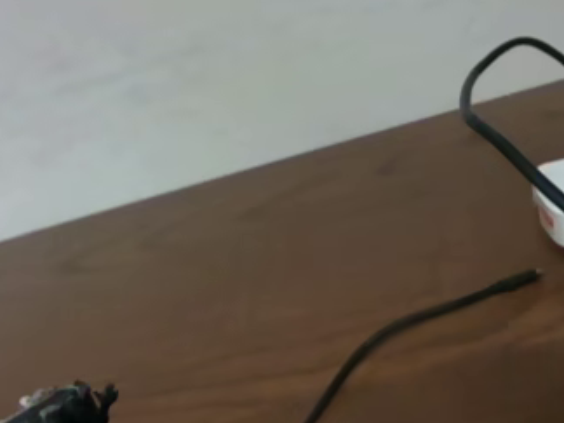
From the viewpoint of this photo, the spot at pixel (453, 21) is 53.6 centimeters away.
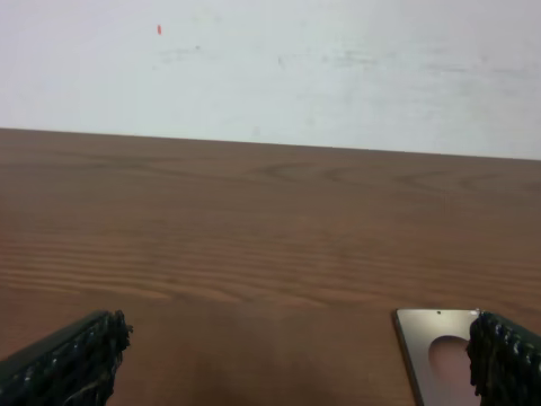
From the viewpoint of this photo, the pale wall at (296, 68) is 54.6 centimeters away.
